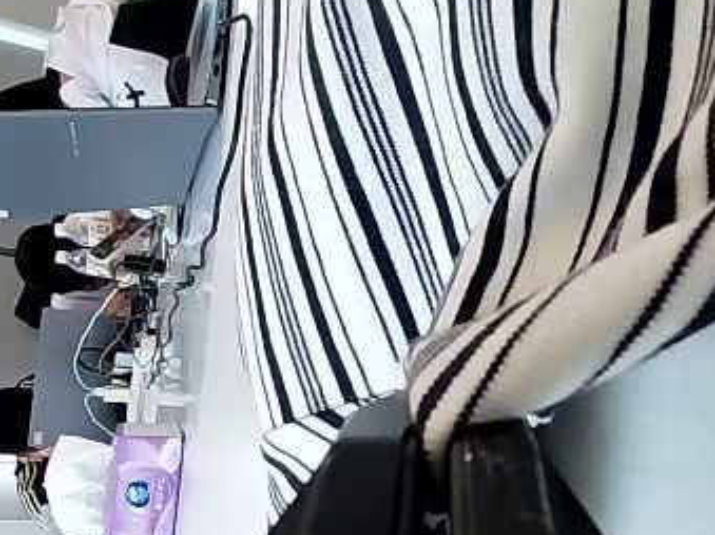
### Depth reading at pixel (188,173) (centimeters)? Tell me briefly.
Depth: 84.0 centimeters.

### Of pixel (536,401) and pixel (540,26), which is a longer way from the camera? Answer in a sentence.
Pixel (540,26) is more distant.

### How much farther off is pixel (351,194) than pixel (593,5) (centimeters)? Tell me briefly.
9.7 centimeters.

